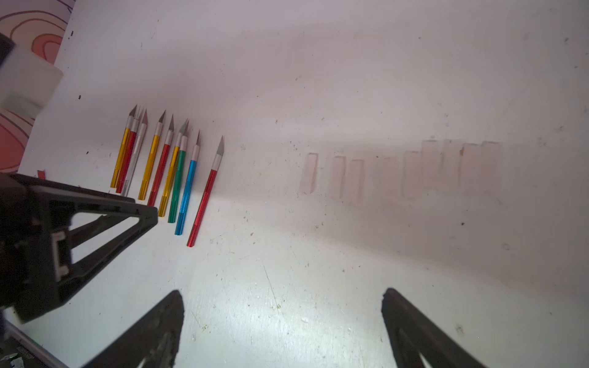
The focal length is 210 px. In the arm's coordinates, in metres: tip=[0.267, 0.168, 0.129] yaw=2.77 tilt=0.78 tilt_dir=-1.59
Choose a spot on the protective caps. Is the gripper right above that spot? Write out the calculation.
Protective caps: at (391, 178)
Spot straight below the gripper: (324, 270)
Error right in the image ≈ 0.068 m
Error up in the image ≈ 0.081 m
Image right, in the arm's axes = (cos(yaw), sin(yaw)) = (cos(2.77), sin(2.77)) = (-0.932, 0.363)
Image up, in the arm's axes = (-sin(yaw), cos(yaw)) = (-0.363, -0.932)
Move = error right × image right + error up × image up = 0.068 × (-0.932, 0.363) + 0.081 × (-0.363, -0.932) = (-0.093, -0.051) m
Target = tip + move = (0.267, 0.168) + (-0.093, -0.051) = (0.174, 0.117) m
Length of the move = √((-0.093)² + (-0.051)²) = 0.106 m
Lined up (within 0.02 m)? 0.106 ≥ 0.02, so no
